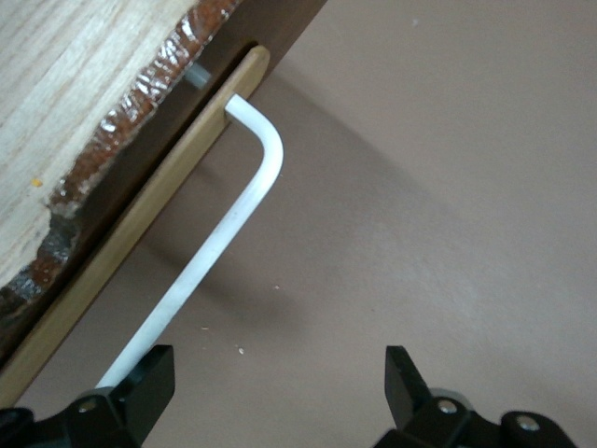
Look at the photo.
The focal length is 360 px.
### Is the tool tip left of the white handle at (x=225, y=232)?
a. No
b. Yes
a. No

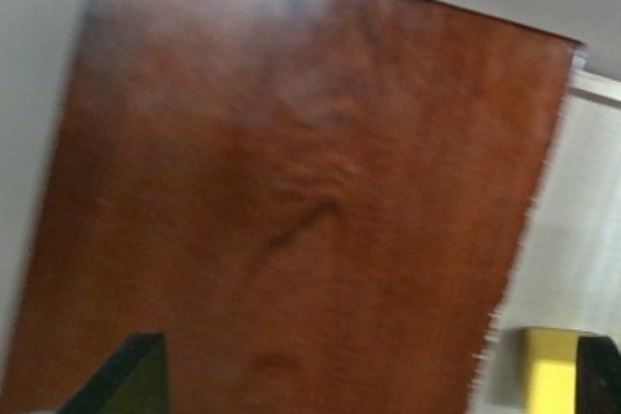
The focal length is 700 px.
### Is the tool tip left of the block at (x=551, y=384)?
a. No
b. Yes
b. Yes

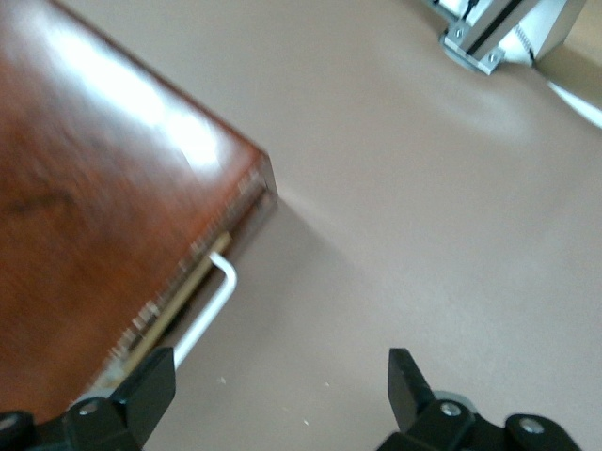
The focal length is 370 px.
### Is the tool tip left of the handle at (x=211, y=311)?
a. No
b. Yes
a. No

